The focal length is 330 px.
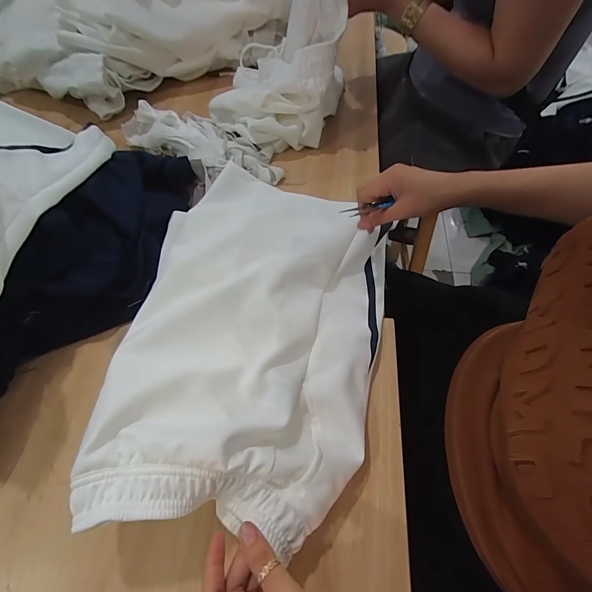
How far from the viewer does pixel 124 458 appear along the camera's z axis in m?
0.279

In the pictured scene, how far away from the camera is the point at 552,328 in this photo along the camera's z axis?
0.213 m

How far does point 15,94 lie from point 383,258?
2.855 feet

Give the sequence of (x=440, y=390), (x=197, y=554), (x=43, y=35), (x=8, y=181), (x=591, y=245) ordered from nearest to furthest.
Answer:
(x=591, y=245), (x=197, y=554), (x=8, y=181), (x=440, y=390), (x=43, y=35)

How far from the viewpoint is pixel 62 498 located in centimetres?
33.1

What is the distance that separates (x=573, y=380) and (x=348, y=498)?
236 millimetres

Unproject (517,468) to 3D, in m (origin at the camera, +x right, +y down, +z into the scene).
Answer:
(0.131, 0.102, 0.194)

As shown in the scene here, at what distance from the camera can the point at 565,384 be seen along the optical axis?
0.610 ft

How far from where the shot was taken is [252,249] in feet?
1.425

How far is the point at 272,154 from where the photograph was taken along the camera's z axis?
589mm

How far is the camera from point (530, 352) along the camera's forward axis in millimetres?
222

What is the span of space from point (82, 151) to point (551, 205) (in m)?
0.603

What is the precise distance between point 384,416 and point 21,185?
19.20 inches

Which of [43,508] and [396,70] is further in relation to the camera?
[396,70]

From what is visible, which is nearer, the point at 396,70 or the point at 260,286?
the point at 260,286

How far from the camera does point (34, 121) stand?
47.5 centimetres

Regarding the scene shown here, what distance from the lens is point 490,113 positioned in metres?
0.569

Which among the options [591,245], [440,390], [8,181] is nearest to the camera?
[591,245]

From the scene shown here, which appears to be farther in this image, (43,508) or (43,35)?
(43,35)

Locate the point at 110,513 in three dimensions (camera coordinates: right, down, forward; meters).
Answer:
(-0.142, 0.167, 0.251)

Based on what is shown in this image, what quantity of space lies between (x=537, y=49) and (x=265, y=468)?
0.606 metres

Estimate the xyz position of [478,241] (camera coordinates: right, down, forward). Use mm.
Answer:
(790, -233, 1411)

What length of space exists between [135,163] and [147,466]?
41.7 centimetres
